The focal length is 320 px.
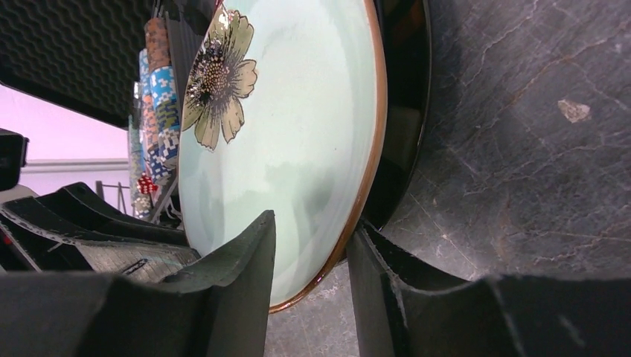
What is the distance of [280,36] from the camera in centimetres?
18.1

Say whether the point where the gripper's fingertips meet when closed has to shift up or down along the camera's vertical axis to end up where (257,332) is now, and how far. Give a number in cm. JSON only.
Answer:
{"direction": "down", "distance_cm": 2.9}

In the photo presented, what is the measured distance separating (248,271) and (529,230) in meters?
0.107

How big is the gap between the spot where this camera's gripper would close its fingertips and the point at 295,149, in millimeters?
41

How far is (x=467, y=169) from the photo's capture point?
0.141m

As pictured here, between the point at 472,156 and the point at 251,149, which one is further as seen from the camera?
the point at 251,149

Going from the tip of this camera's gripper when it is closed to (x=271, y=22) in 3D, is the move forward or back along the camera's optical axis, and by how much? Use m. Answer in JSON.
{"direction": "forward", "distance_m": 0.036}

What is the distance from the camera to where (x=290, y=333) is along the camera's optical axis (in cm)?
27.3

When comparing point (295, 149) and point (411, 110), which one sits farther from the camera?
point (295, 149)

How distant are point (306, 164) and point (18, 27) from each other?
1.682 ft

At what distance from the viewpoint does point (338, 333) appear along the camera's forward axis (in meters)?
0.220

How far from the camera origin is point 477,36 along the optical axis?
13.4 centimetres

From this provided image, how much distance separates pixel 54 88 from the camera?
533 mm

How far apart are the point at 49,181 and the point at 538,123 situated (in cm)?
108.7

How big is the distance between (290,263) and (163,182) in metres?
0.262

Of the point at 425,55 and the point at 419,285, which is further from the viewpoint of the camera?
the point at 425,55

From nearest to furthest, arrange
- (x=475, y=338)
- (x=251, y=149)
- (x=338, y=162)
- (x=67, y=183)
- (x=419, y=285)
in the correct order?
1. (x=475, y=338)
2. (x=419, y=285)
3. (x=338, y=162)
4. (x=251, y=149)
5. (x=67, y=183)

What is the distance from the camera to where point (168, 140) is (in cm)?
31.5

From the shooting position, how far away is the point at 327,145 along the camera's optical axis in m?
0.153

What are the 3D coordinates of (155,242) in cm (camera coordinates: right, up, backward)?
(-10.6, -4.2, -21.5)

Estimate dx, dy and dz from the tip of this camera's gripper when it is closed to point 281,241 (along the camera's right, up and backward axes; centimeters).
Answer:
(-1.6, -1.7, -2.6)

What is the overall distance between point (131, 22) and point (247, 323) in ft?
1.528

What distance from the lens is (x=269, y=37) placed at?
188 millimetres

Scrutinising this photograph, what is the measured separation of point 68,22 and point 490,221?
546 millimetres

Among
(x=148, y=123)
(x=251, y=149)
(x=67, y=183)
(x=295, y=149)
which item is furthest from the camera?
(x=67, y=183)

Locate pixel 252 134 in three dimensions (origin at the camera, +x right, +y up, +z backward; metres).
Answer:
(-0.039, 0.029, -0.204)

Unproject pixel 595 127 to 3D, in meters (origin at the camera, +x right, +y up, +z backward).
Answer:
(0.093, 0.017, -0.105)
